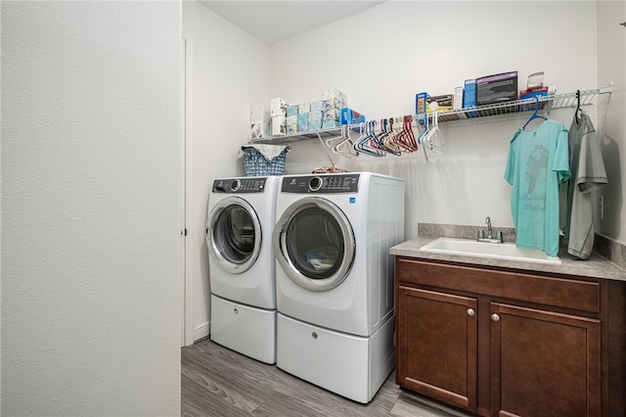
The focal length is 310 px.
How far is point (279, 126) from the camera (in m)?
2.705
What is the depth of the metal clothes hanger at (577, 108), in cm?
164.7
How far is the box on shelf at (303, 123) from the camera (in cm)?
260.2
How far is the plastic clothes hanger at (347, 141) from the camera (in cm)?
234.0
